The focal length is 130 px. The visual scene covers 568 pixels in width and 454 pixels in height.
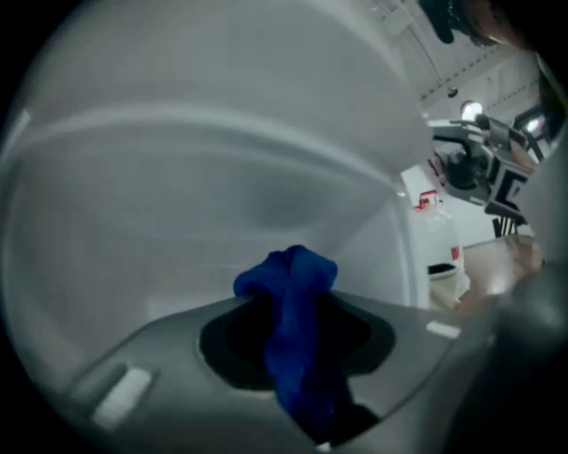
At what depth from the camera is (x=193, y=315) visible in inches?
1.97

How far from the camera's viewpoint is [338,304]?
6.9 cm

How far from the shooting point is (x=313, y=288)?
0.311 ft

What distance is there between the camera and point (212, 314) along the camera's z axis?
0.176ft

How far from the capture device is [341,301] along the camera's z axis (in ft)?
0.235

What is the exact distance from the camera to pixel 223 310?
5.8 cm

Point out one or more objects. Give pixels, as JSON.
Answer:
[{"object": "blue cloth", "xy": [288, 271]}]
